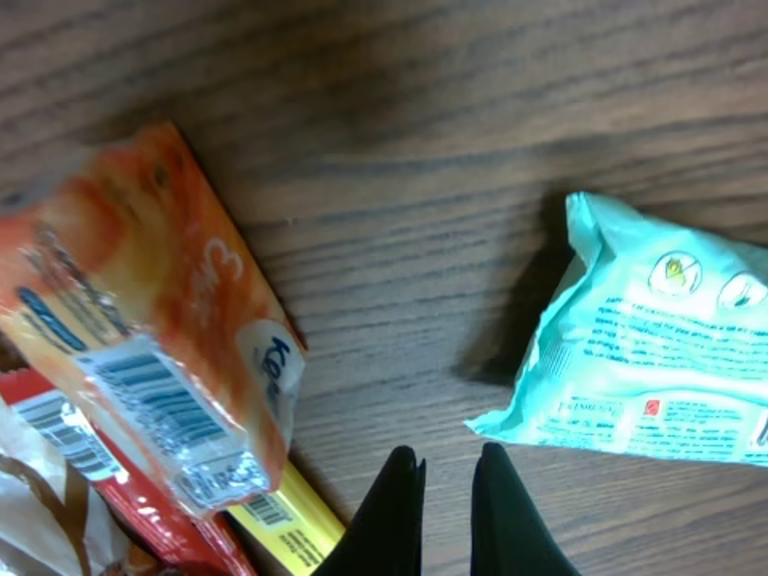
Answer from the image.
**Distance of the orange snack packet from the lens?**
approx. 3.3 inches

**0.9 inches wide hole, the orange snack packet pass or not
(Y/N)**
N

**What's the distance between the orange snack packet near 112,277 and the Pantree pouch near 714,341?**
approx. 5.4 inches

